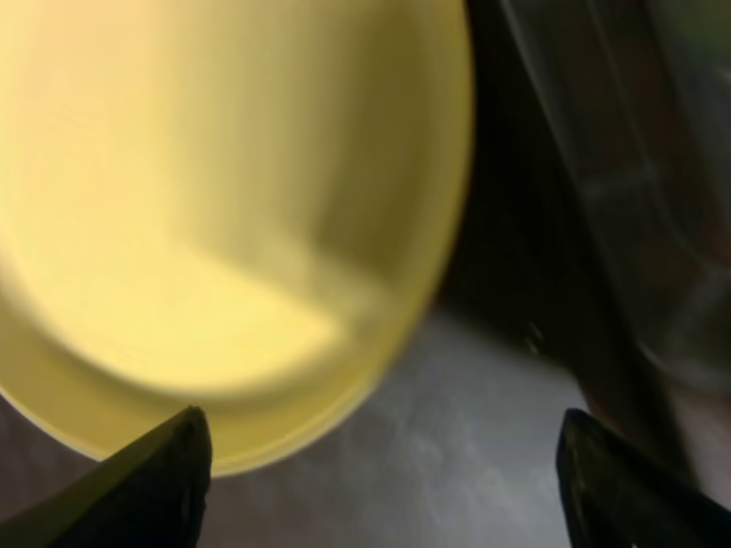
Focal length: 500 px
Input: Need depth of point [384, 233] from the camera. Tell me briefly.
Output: In camera coordinates, point [384, 233] has a depth of 123 mm.
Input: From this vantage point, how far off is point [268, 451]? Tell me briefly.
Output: Relative to the camera, point [268, 451] sits at a depth of 128 mm.
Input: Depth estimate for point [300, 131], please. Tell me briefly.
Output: From the viewpoint of this photo, point [300, 131] is 127 mm away.
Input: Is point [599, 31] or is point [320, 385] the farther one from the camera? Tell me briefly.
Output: Between point [320, 385] and point [599, 31], the one that lies farther from the camera is point [320, 385].
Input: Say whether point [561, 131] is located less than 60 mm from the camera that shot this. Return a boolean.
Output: false
